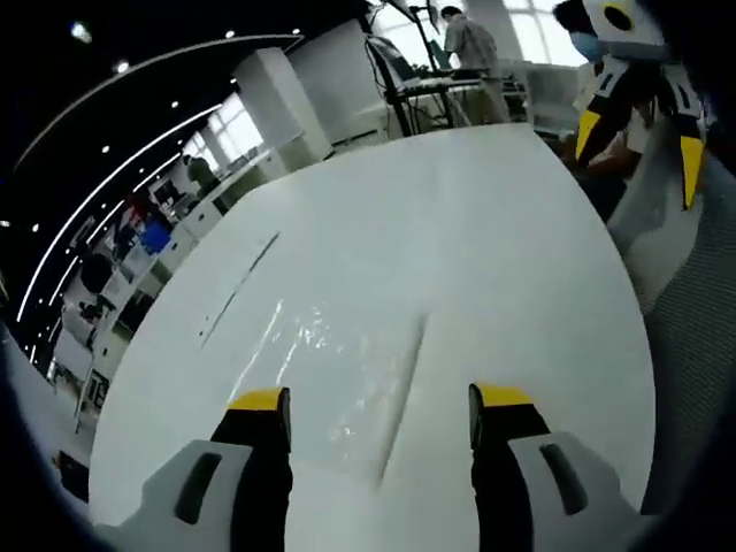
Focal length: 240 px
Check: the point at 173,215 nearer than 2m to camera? No.
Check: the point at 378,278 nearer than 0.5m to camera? Yes.
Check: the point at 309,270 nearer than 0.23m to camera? No.
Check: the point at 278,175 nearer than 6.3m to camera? Yes.
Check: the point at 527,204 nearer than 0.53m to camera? Yes.
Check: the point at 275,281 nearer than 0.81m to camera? Yes.
